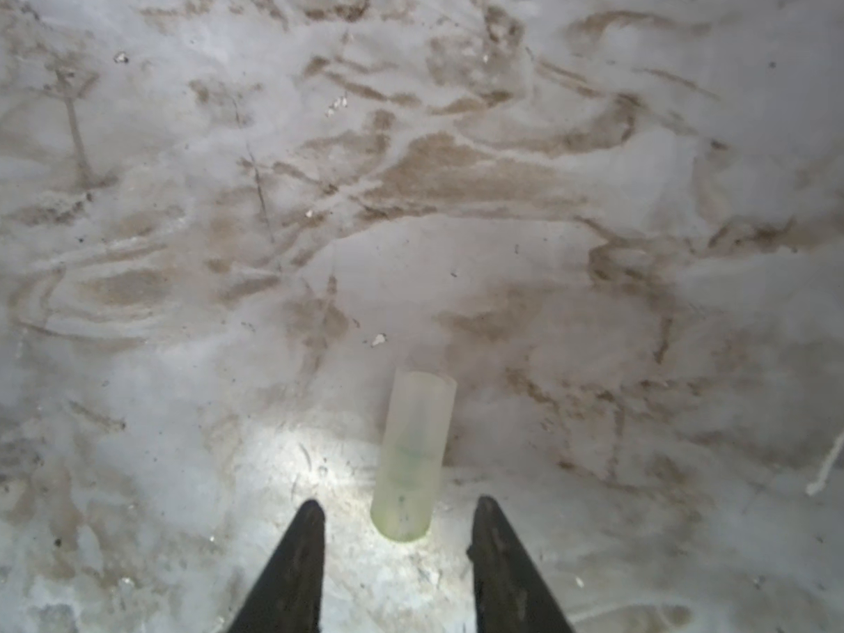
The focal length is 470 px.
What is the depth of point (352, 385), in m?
0.125
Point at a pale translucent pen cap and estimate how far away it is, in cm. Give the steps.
Pixel: (413, 452)
Edges: (397, 541), (426, 372)
Size in pixels = √((426 - 397)² + (541 - 372)²) = 171 px
True size ≈ 4.3 cm
Depth = focal length · true size / size in pixels = 470 · 4.3 / 171 = 11.8 cm
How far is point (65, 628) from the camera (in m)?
0.138
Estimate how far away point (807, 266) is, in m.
0.110
